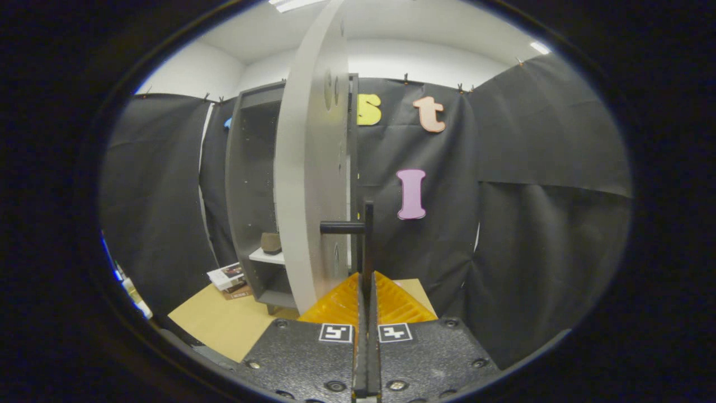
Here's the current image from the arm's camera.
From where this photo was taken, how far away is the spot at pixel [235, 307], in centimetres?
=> 51.2cm
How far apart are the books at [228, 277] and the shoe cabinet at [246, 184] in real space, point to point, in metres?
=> 0.530m
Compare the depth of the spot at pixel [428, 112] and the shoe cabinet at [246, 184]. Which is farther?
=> the spot at pixel [428, 112]
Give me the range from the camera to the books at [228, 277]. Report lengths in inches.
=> 23.2in
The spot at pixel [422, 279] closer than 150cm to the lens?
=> yep
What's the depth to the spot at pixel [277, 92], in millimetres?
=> 391mm
